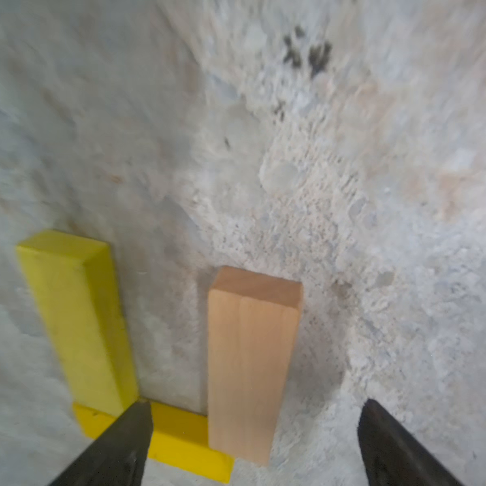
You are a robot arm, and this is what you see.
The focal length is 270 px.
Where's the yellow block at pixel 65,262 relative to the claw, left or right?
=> The yellow block at pixel 65,262? left.
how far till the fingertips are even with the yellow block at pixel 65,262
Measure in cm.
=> 1.7 centimetres from the fingertips.
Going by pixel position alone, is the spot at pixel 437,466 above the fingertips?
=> No.
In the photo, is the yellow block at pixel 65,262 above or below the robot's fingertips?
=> In the photo, the yellow block at pixel 65,262 is above the robot's fingertips.
